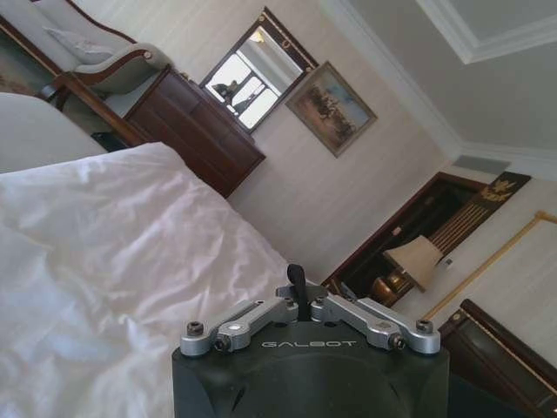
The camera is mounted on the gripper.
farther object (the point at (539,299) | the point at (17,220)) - The point at (539,299).
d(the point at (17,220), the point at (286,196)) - 331 cm.
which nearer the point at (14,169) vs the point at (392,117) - The point at (14,169).
